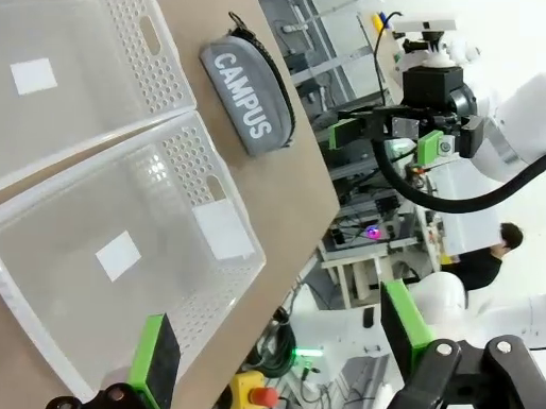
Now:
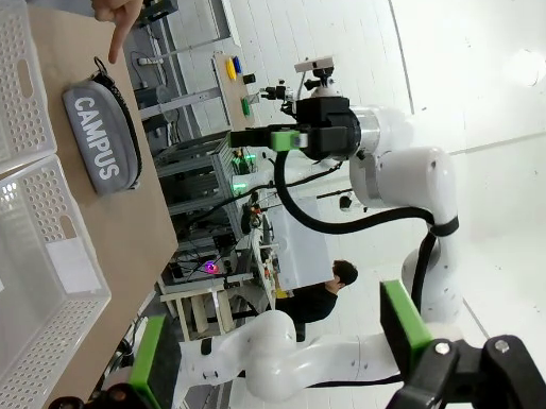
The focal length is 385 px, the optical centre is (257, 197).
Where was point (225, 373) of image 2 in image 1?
[387, 345]
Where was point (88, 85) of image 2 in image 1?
[227, 41]
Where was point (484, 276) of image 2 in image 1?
out of view
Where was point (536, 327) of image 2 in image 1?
out of view
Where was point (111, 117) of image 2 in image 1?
[256, 73]
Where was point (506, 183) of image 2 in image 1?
out of view
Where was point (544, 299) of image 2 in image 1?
out of view
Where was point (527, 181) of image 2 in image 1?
out of view
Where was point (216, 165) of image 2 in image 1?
hidden
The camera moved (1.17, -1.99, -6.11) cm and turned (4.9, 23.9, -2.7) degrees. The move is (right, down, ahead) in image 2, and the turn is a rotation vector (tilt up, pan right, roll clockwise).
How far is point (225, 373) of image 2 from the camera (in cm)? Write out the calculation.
Match in image 1: (387, 345)
Lens distortion: too large to triangulate
Depth ≈ 84.3 cm
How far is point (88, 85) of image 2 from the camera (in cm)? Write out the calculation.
Match in image 1: (227, 41)
Lens distortion: too large to triangulate
Depth ≈ 59.2 cm
